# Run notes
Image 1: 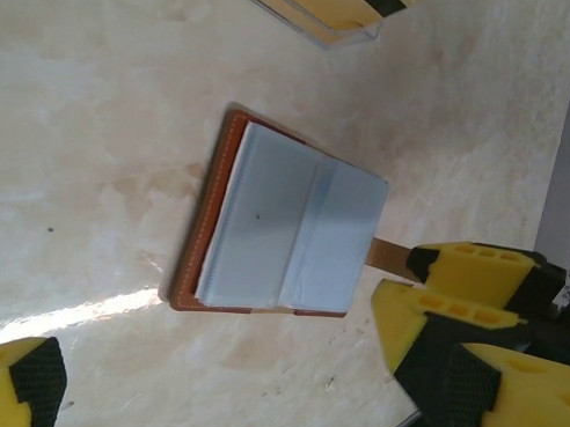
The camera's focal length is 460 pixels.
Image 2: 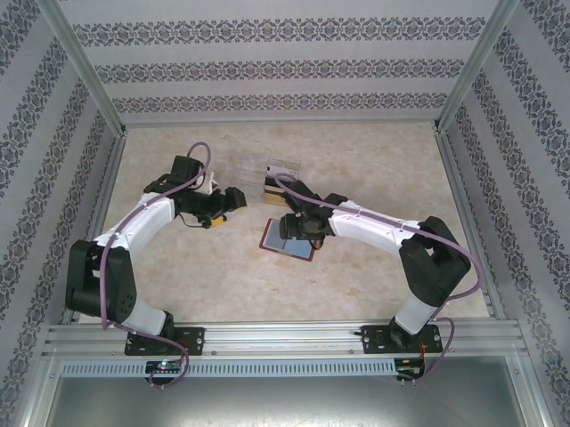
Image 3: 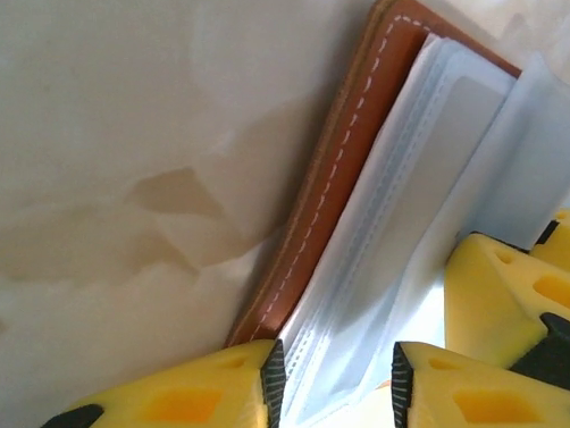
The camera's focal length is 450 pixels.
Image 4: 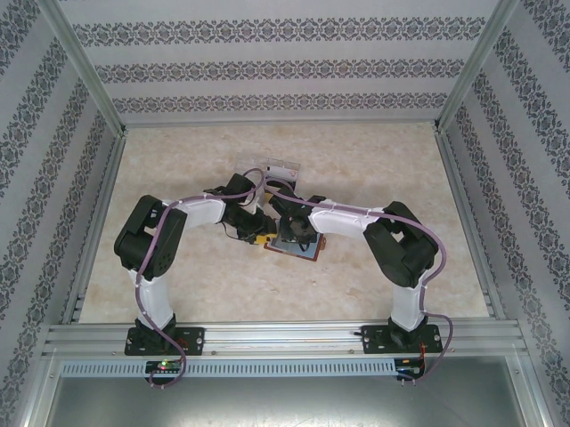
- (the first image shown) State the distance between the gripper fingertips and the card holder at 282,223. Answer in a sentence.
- The fingertips are 165 mm from the card holder at 282,223.
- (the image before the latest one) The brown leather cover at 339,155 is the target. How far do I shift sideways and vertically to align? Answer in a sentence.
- That's 0 mm to the right and 46 mm up.
